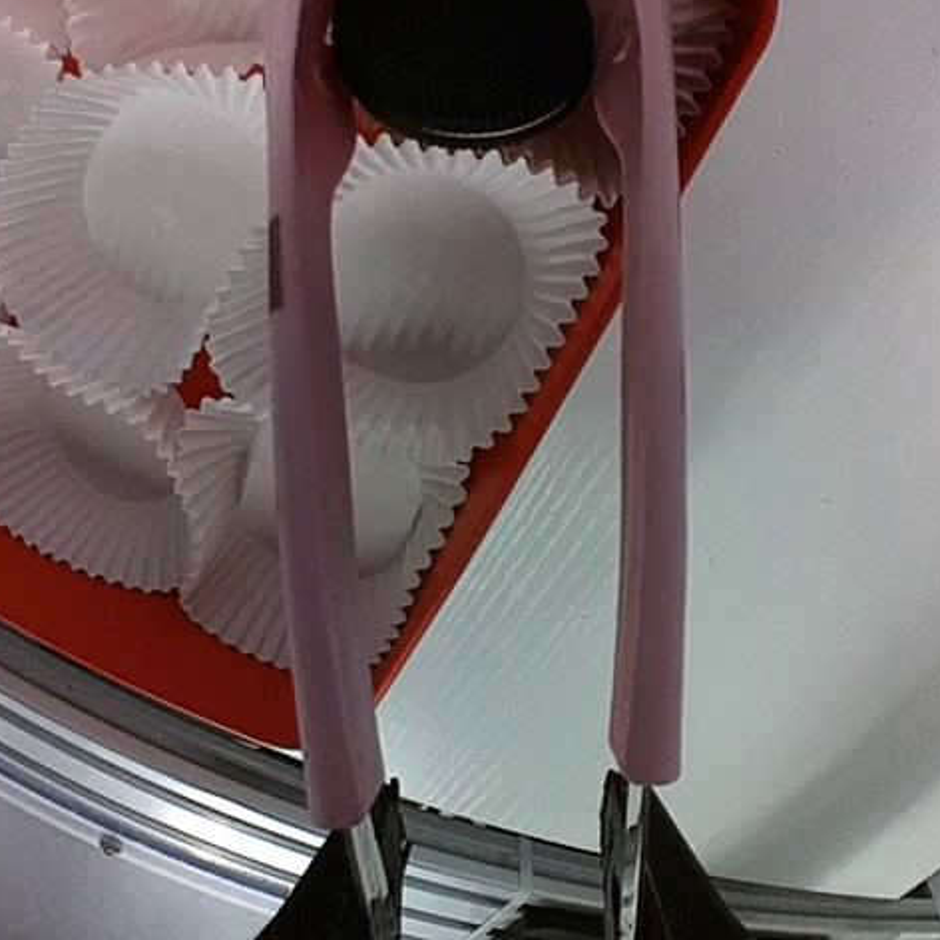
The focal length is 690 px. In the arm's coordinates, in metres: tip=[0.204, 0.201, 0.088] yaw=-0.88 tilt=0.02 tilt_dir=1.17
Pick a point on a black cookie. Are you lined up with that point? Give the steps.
Black cookie: at (463, 64)
Where the gripper would land: (499, 508)
Gap right in the picture ≈ -0.004 m
Gap up in the picture ≈ 0.102 m
Picture right, in the arm's axes = (cos(yaw), sin(yaw)) = (cos(-0.88), sin(-0.88)) = (0.637, -0.771)
Picture up, in the arm's axes = (-sin(yaw), cos(yaw)) = (0.771, 0.637)
Move = gap right × picture right + gap up × picture up = -0.004 × (0.637, -0.771) + 0.102 × (0.771, 0.637) = (0.076, 0.068) m
New position = tip + move = (0.204, 0.201) + (0.076, 0.068) = (0.280, 0.269) m
Distance to move = √(0.076² + 0.068²) = 0.102 m
Lined up (within 0.02 m)? 0.102 ≥ 0.02, so no
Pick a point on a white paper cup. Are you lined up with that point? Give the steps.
White paper cup: at (427, 283)
Where the gripper would land: (499, 508)
Gap right in the picture ≈ -0.013 m
Gap up in the picture ≈ 0.063 m
Picture right, in the arm's axes = (cos(yaw), sin(yaw)) = (cos(-0.88), sin(-0.88)) = (0.637, -0.771)
Picture up, in the arm's axes = (-sin(yaw), cos(yaw)) = (0.771, 0.637)
Move = gap right × picture right + gap up × picture up = -0.013 × (0.637, -0.771) + 0.063 × (0.771, 0.637) = (0.040, 0.050) m
New position = tip + move = (0.204, 0.201) + (0.040, 0.050) = (0.244, 0.251) m
Distance to move = √(0.040² + 0.050²) = 0.064 m
Lined up (within 0.02 m)? 0.064 ≥ 0.02, so no
